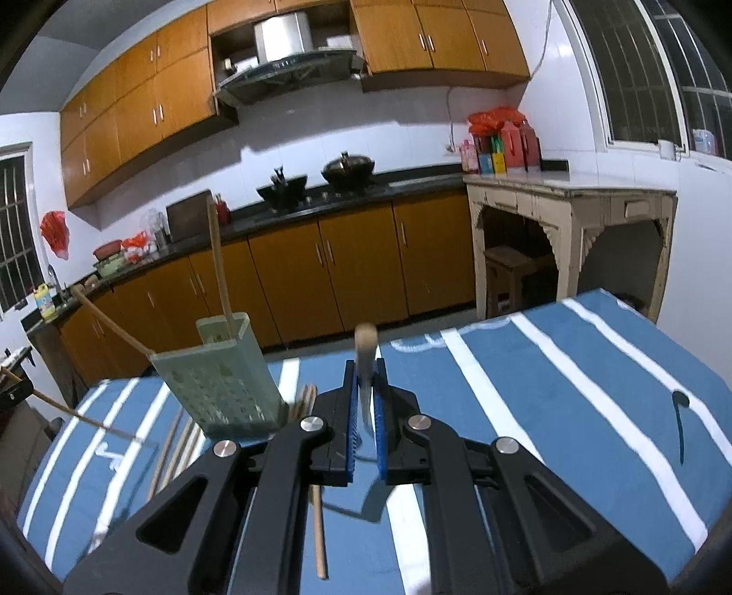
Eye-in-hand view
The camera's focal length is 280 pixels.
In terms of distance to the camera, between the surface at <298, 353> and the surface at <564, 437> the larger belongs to the surface at <298, 353>.
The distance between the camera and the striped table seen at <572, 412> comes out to 9.6 inches.
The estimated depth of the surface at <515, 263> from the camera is 42.0 inches.
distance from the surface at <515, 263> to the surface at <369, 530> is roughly 44.6 inches
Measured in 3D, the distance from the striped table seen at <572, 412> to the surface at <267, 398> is 14.2 inches.
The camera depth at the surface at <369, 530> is 7.4 inches.
